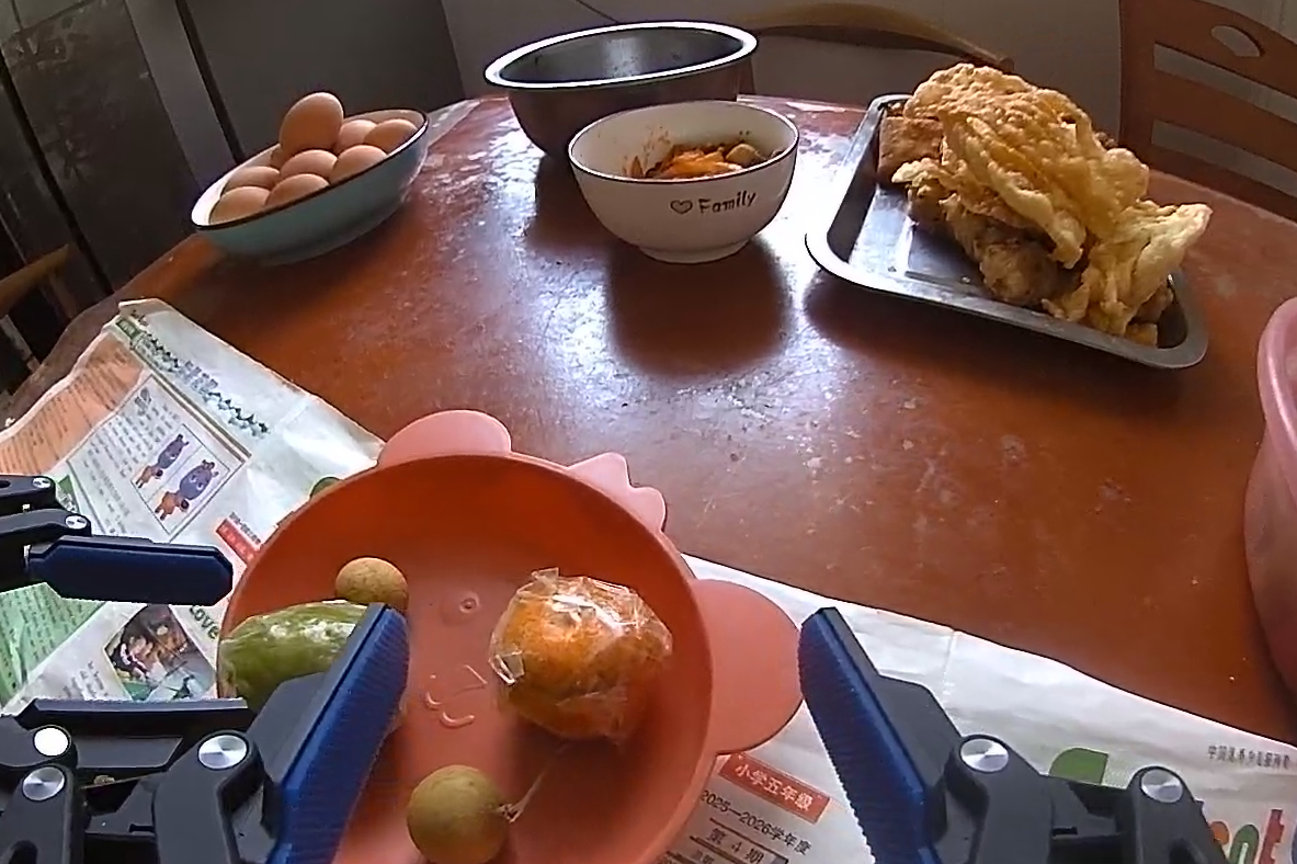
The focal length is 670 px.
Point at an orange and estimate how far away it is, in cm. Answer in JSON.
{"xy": [583, 658], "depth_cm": 15.3}
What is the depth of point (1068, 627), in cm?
16.7
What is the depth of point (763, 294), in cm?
30.4
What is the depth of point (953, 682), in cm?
16.2
